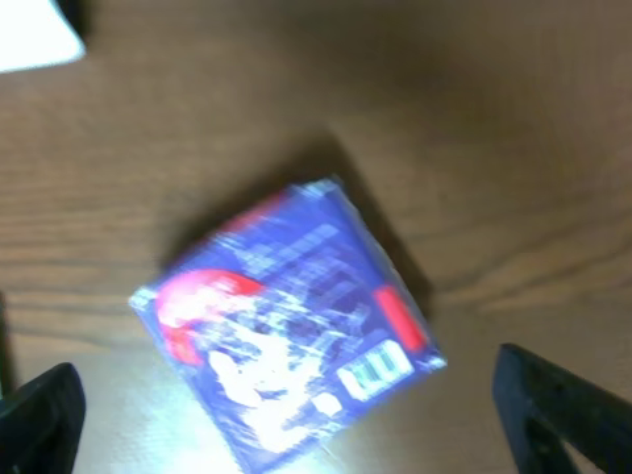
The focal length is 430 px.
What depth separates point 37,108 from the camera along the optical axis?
0.254m

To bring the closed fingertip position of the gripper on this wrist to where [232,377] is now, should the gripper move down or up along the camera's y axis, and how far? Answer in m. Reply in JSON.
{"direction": "down", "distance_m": 0.037}

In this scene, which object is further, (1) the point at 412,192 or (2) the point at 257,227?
(1) the point at 412,192

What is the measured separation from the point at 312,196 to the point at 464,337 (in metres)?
0.150

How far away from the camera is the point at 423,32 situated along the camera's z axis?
11.16 inches

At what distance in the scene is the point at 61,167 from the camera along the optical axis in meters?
0.257

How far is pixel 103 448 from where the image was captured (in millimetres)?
266

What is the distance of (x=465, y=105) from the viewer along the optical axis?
28.9 cm

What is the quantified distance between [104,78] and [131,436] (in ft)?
0.763

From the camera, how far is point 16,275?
0.256 m

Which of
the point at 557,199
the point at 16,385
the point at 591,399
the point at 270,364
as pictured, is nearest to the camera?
the point at 591,399

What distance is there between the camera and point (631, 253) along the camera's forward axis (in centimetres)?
30.6

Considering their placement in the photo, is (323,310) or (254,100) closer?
(323,310)

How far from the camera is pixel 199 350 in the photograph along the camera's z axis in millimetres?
214

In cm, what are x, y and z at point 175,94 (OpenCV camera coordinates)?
(-9.0, -9.1, 26.5)

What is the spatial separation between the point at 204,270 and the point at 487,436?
0.729ft

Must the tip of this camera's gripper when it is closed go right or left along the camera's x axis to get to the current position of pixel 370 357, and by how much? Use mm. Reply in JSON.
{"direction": "right", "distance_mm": 37}

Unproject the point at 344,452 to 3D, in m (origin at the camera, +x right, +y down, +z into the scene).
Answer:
(0.018, 0.142, 0.285)

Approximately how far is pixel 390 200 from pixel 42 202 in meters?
0.224

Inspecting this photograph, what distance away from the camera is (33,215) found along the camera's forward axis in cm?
25.6

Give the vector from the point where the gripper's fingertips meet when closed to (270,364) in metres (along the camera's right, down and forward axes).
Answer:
(-0.014, 0.030, 0.120)

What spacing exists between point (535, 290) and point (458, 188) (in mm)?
85

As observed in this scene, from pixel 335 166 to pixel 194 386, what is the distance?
0.515ft

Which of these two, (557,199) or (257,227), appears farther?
(557,199)

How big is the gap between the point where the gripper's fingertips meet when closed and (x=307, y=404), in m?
0.135

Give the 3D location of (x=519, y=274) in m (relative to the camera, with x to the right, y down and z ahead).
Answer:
(0.134, 0.025, 0.296)

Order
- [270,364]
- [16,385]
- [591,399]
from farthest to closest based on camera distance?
[16,385]
[270,364]
[591,399]
